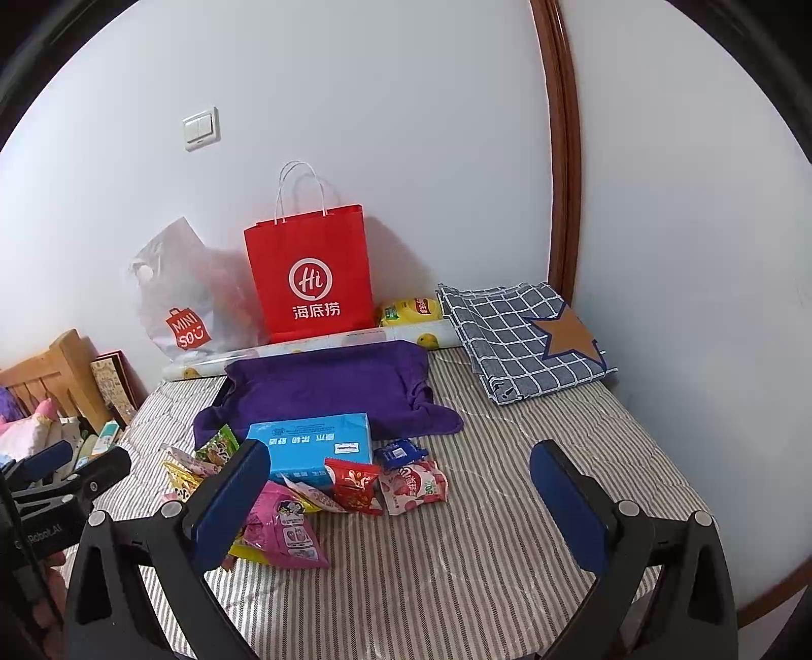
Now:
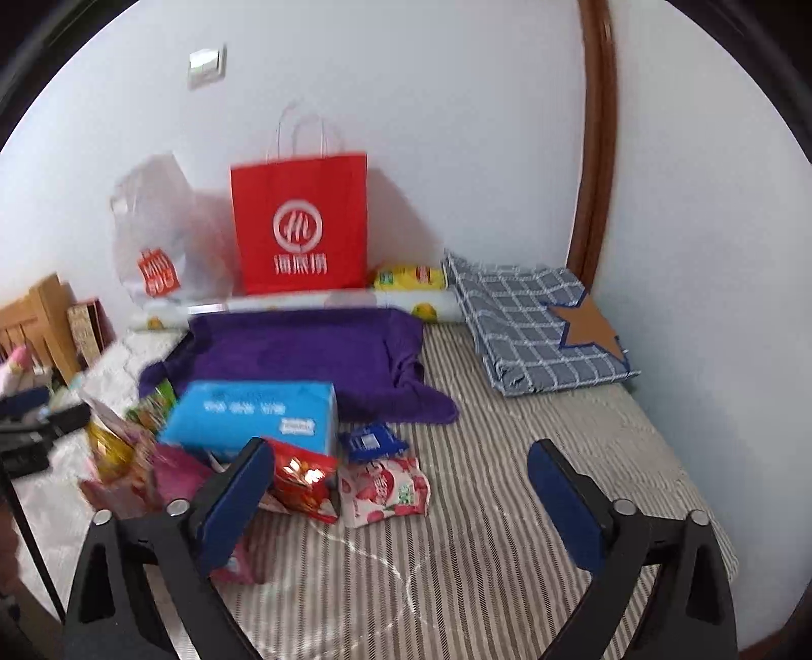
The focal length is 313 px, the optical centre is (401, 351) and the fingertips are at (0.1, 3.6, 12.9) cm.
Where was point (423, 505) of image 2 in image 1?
[444, 494]
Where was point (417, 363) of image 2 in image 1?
[426, 387]
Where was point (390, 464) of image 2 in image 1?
[416, 467]
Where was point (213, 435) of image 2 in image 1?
[283, 463]
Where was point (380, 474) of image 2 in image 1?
[409, 475]
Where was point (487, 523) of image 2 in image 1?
[492, 502]
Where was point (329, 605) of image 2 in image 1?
[384, 573]
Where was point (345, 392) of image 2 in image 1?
[373, 418]
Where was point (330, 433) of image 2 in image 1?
[370, 450]
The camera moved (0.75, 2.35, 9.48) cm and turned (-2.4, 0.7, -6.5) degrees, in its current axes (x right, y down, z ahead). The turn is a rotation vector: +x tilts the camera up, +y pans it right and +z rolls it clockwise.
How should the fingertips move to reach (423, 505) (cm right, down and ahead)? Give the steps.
Match in image 1: (444, 494)
Lens distortion: small
Corrected for the turn = (444, 494) rotated by (2.4, -0.7, 6.5) degrees = (424, 482)
Parallax in y = 482 - 505 = -23 px
Pixels from centre = 482 - 351 = 131 px
Depth = (focal length * move down - pixels from centre * move ahead) / parallax = (313 * 2.35 - 131 * 9.48) / (-23) = (735.55 - 1241.88) / (-23) = -506.33 / (-23) = 22.0 cm
Right of the camera ≈ 1.7 cm
Down from the camera ≈ 11.9 cm
From the fingertips = (right, down, depth) - fingertips = (1.7, 11.9, 22.0) - (0.1, 3.6, 12.9) = (1.6, 8.3, 9.1) cm
Would closing now pinch that exact spot? no
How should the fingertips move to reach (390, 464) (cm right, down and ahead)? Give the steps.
Match in image 1: (416, 467)
Lens distortion: too large to triangulate
Depth ≈ 25.3 cm
Right of the camera ≈ -1.0 cm
Down from the camera ≈ 9.5 cm
From the fingertips = (right, down, depth) - fingertips = (-1.0, 9.5, 25.3) - (0.1, 3.6, 12.9) = (-1.1, 5.9, 12.4) cm
Would closing now pinch that exact spot? no
